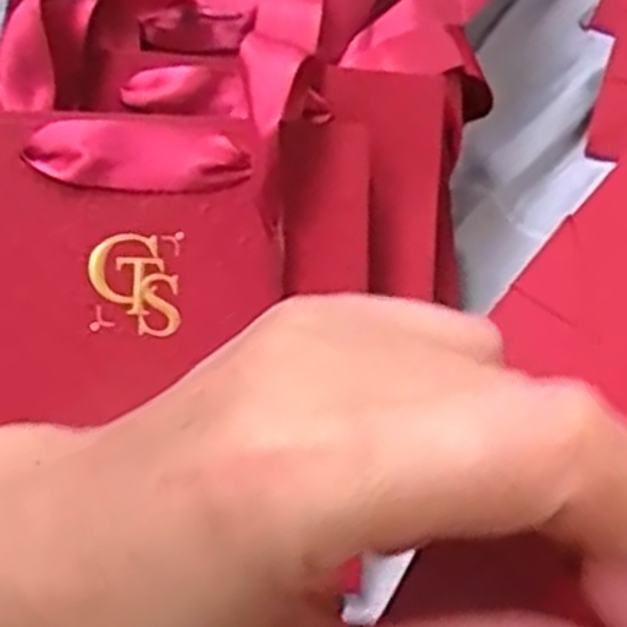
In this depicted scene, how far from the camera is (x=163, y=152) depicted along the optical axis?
0.938ft

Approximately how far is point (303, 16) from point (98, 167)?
0.086 meters

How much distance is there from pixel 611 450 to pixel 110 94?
22.2 cm

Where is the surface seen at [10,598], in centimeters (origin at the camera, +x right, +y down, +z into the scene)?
(-5.4, 5.0, 17.0)

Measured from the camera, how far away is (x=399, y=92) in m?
0.306

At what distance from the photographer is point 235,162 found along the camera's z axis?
0.944 ft

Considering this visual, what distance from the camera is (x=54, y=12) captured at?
292 mm

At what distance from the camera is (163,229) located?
28.6 centimetres

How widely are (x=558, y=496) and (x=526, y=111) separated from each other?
308 millimetres

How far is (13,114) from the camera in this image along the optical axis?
288 millimetres

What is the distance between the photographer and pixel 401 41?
0.324 metres

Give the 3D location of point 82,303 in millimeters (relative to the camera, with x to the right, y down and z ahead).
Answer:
(-68, -3, 282)

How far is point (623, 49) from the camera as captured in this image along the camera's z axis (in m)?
0.420

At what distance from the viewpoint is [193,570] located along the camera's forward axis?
14.3 centimetres

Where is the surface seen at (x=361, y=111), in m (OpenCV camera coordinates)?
(0.015, -0.063, 0.299)
